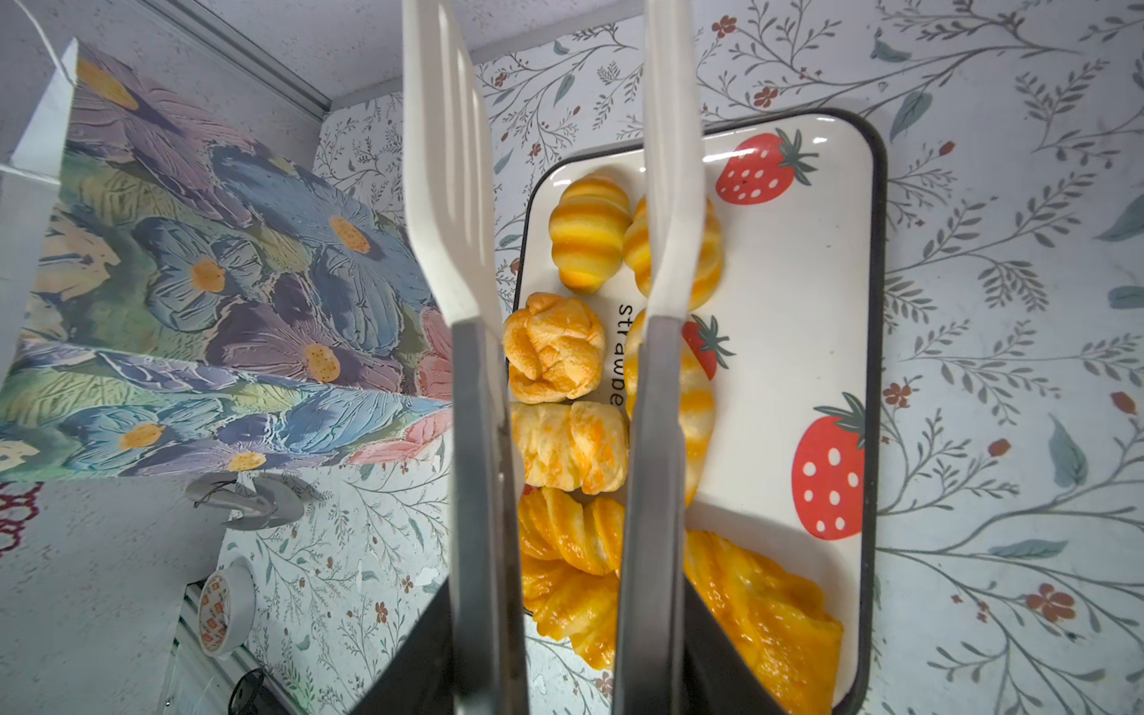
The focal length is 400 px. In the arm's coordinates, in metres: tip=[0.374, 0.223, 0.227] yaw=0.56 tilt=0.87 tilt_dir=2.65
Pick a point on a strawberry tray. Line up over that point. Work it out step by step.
Strawberry tray: at (804, 278)
Where the gripper would land: (720, 499)
Gap right in the image ~ 0.067 m
Gap up in the image ~ 0.133 m
Image right, in the arm's axes = (cos(yaw), sin(yaw)) = (cos(0.56), sin(0.56)) = (0.847, 0.531)
Image up, in the arm's axes = (-sin(yaw), cos(yaw)) = (-0.531, 0.847)
Move = gap right * image right + gap up * image up = 0.067 * (0.847, 0.531) + 0.133 * (-0.531, 0.847) = (-0.014, 0.148) m
New position = tip + move = (0.374, 0.223) + (-0.014, 0.148) = (0.360, 0.371) m
Length of the move = sqrt((-0.014)**2 + 0.148**2) = 0.149 m
Lined up before the move (within 0.02 m)? 0.149 >= 0.02, so no
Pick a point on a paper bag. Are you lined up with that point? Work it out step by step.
Paper bag: at (217, 310)
Where the gripper would land: (720, 499)
Gap right in the image ~ -0.218 m
Gap up in the image ~ 0.100 m
Image right, in the arm's axes = (cos(yaw), sin(yaw)) = (cos(0.56), sin(0.56)) = (0.847, 0.531)
Image up, in the arm's axes = (-sin(yaw), cos(yaw)) = (-0.531, 0.847)
Move = gap right * image right + gap up * image up = -0.218 * (0.847, 0.531) + 0.100 * (-0.531, 0.847) = (-0.238, -0.031) m
New position = tip + move = (0.374, 0.223) + (-0.238, -0.031) = (0.136, 0.192) m
Length of the move = sqrt((-0.238)**2 + (-0.031)**2) = 0.240 m
Lined up (within 0.02 m)? 0.240 >= 0.02, so no
